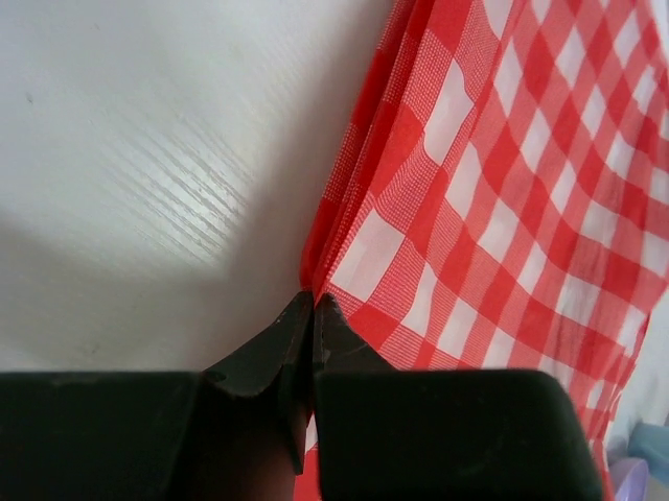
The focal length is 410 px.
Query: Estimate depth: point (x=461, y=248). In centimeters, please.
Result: 22.4 centimeters.
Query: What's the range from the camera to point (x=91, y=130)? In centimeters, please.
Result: 11.5 centimeters.
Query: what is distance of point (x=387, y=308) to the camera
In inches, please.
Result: 7.3 inches.
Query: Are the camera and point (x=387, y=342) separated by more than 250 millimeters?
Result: No.
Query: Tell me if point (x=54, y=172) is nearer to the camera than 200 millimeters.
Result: Yes.
